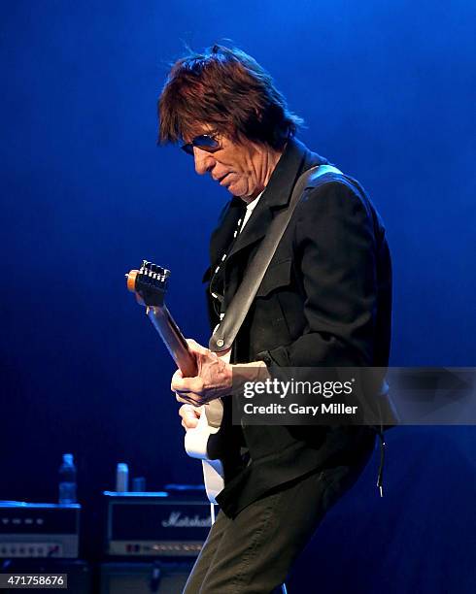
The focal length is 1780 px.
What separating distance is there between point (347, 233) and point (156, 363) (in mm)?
5841

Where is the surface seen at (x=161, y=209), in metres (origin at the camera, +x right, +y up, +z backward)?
(-0.40, 0.47, -9.41)

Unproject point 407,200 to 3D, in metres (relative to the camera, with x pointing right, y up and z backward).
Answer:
(0.87, 0.50, -9.11)

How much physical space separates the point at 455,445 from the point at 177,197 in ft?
6.42

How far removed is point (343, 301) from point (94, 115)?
6091 millimetres

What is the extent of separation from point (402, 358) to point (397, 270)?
453 mm

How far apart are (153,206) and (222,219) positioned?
4597mm

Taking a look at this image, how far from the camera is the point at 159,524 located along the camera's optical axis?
7230mm

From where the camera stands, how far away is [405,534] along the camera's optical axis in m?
8.84

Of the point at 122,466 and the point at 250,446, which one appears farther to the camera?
the point at 122,466

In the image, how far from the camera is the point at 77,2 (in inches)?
369

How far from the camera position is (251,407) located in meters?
3.74

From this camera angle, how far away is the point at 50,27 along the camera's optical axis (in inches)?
371

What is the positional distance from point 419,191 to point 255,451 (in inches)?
216

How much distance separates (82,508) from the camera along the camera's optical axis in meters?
7.41

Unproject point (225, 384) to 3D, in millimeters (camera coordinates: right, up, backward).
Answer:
(-25, -180, -3643)

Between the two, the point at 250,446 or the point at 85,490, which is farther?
the point at 85,490

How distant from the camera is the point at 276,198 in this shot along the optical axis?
404cm

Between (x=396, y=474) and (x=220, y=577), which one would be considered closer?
(x=220, y=577)

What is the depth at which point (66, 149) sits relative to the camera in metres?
9.47

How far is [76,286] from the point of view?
9.43 m
